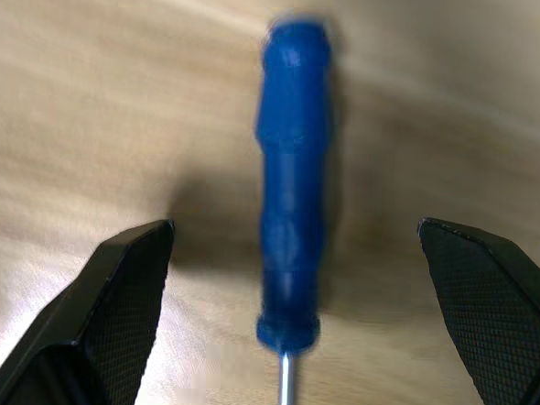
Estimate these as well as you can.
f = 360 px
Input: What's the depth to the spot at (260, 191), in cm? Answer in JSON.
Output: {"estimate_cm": 10.8}
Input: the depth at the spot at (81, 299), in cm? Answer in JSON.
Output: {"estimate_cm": 6.1}
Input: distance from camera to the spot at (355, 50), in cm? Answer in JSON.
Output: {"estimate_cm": 11.1}
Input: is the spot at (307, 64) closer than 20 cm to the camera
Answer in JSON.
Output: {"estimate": true}
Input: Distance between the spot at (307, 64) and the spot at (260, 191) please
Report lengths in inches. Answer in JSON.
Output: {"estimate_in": 1.5}
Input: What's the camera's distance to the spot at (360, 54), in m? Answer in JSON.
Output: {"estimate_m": 0.111}
